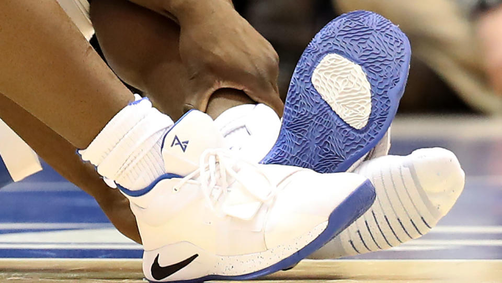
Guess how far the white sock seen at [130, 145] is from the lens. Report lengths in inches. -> Estimated at 46.5 in.
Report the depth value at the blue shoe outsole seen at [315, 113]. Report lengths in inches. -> Estimated at 51.5 in.
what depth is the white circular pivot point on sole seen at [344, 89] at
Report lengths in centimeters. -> Somewhere near 130.4 cm.
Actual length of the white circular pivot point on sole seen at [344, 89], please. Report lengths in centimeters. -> 9.7 cm or so.
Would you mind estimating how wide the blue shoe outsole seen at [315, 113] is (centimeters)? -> Around 13.4 cm, I'd say.
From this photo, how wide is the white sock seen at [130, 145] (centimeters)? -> Somewhere near 9.3 cm.
